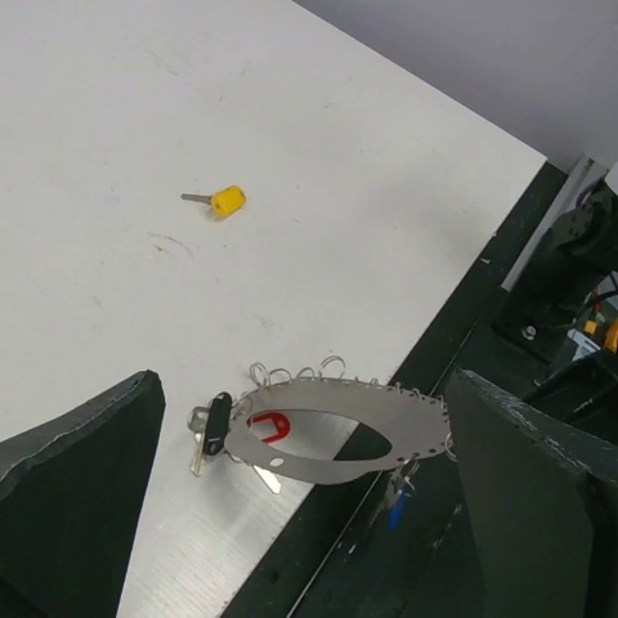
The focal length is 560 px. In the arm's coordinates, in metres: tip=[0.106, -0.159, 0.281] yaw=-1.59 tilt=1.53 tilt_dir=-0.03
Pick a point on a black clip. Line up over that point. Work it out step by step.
Black clip: pixel (214, 421)
Where the gripper would land: (203, 585)
Offset right in the picture ≈ -0.007 m
Offset up in the picture ≈ 0.104 m
Picture right, in the arm's axes = (cos(yaw), sin(yaw)) = (cos(-1.59), sin(-1.59)) = (-0.019, -1.000)
Picture up, in the arm's axes = (-sin(yaw), cos(yaw)) = (1.000, -0.019)
Move = offset right × picture right + offset up × picture up = -0.007 × (-0.019, -1.000) + 0.104 × (1.000, -0.019) = (0.104, 0.005) m
New position = tip + move = (0.106, -0.159) + (0.104, 0.005) = (0.210, -0.154) m
Distance to move = √(0.104² + 0.005²) = 0.104 m
Lined up before the move (within 0.02 m)? 0.104 ≥ 0.02, so no
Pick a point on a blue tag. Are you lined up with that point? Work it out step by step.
Blue tag: pixel (398, 505)
Where the gripper would land: (203, 585)
Offset right in the picture ≈ 0.139 m
Offset up in the picture ≈ 0.064 m
Picture right, in the arm's axes = (cos(yaw), sin(yaw)) = (cos(-1.59), sin(-1.59)) = (-0.019, -1.000)
Picture up, in the arm's axes = (-sin(yaw), cos(yaw)) = (1.000, -0.019)
Move = offset right × picture right + offset up × picture up = 0.139 × (-0.019, -1.000) + 0.064 × (1.000, -0.019) = (0.061, -0.140) m
New position = tip + move = (0.106, -0.159) + (0.061, -0.140) = (0.167, -0.299) m
Distance to move = √(0.061² + (-0.140)²) = 0.153 m
Lined up (within 0.02 m)? 0.153 ≥ 0.02, so no
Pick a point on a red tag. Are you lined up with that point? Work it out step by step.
Red tag: pixel (277, 421)
Where the gripper would land: (203, 585)
Offset right in the picture ≈ 0.042 m
Offset up in the picture ≈ 0.118 m
Picture right, in the arm's axes = (cos(yaw), sin(yaw)) = (cos(-1.59), sin(-1.59)) = (-0.019, -1.000)
Picture up, in the arm's axes = (-sin(yaw), cos(yaw)) = (1.000, -0.019)
Move = offset right × picture right + offset up × picture up = 0.042 × (-0.019, -1.000) + 0.118 × (1.000, -0.019) = (0.117, -0.044) m
New position = tip + move = (0.106, -0.159) + (0.117, -0.044) = (0.223, -0.203) m
Distance to move = √(0.117² + (-0.044)²) = 0.125 m
Lined up (within 0.02 m)? 0.125 ≥ 0.02, so no
